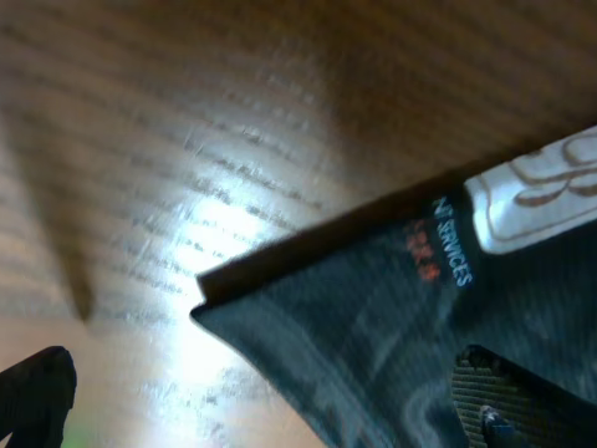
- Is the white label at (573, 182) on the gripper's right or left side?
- Confirmed: right.
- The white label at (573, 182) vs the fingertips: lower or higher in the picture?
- In the picture, the white label at (573, 182) appears higher than the fingertips.
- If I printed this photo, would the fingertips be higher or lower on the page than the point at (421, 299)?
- The fingertips are lower in the photo.
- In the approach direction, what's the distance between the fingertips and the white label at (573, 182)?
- 0.6 centimetres ahead.
